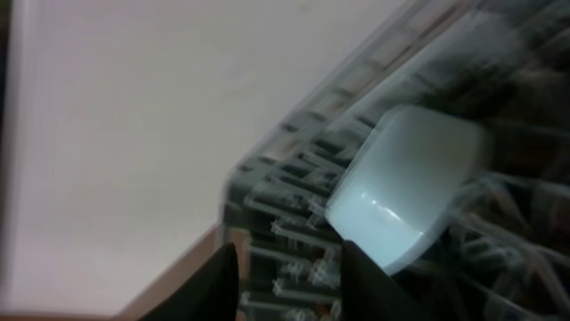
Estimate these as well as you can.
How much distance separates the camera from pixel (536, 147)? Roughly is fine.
about 7 in
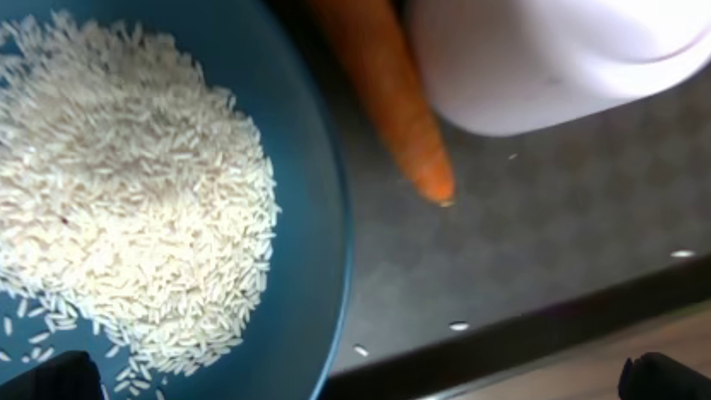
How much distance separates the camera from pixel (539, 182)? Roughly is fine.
about 8 in
